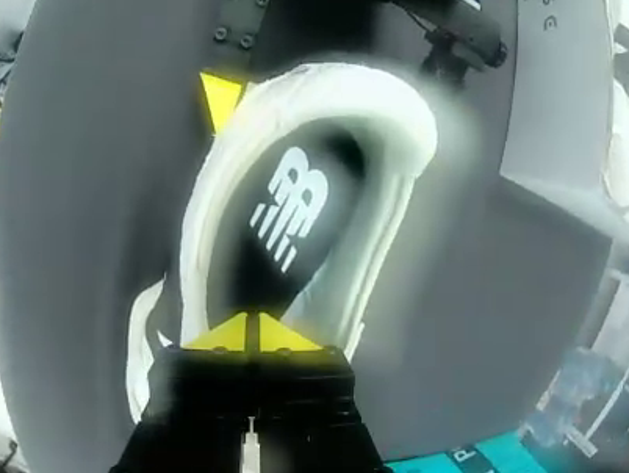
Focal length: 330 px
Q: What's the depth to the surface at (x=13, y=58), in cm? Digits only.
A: 53.0
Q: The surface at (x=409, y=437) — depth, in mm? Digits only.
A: 314
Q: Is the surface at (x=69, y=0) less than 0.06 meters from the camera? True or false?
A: false
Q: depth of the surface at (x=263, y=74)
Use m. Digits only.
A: 0.179
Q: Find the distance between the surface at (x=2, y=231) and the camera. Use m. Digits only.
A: 0.162
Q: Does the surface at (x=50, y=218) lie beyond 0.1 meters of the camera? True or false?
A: true
